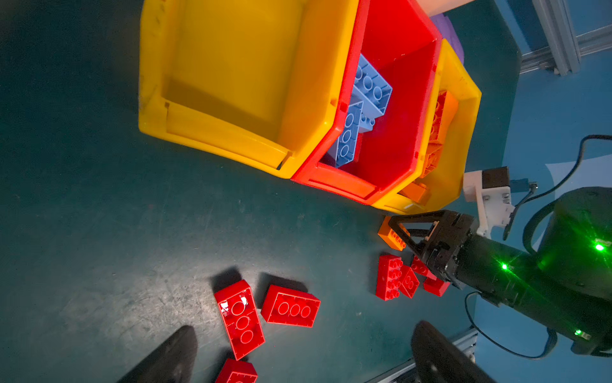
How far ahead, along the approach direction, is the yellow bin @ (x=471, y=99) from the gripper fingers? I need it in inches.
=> Approximately 10.2 in.
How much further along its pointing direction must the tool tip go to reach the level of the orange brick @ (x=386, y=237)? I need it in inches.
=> Approximately 8.4 in.
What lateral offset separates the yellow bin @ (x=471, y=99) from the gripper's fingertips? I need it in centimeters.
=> 23.7 cm right.
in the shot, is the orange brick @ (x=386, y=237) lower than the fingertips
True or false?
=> False.
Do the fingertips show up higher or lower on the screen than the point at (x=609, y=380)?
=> Higher.
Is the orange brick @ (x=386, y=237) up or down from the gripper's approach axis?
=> Down.
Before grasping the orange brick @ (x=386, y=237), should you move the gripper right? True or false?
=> True.
